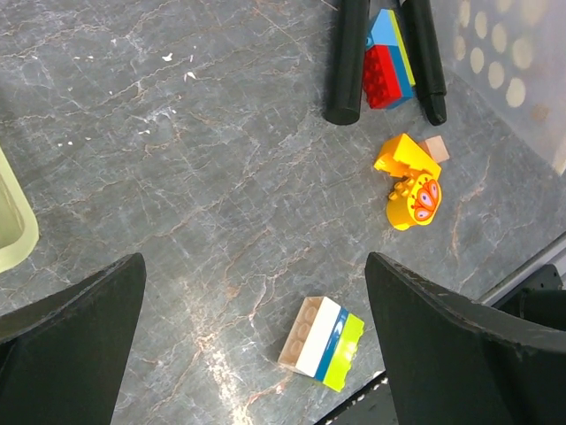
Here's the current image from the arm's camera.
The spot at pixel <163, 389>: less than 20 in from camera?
yes
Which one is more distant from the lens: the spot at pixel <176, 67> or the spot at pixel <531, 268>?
spot at pixel <531, 268>
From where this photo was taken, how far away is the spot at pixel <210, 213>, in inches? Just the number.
12.8
